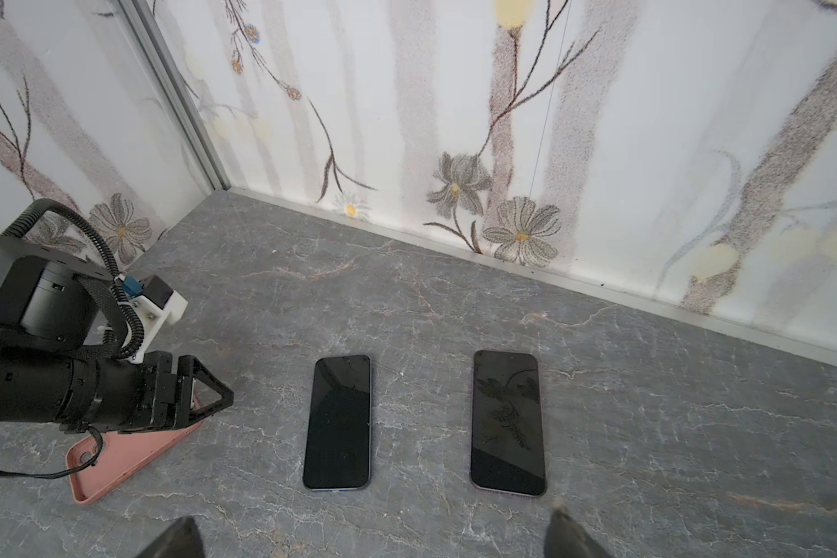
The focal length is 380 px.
(1) If the purple phone near (508, 421) were pushed toward the left edge of the photo, would it get horizontally farther from the blue phone near (337, 421)?
Solution: no
(2) Suppose a bug flipped the camera feed horizontally. Would the blue phone near (337, 421) then show up to the right or left of the purple phone near (508, 421)?
Solution: right
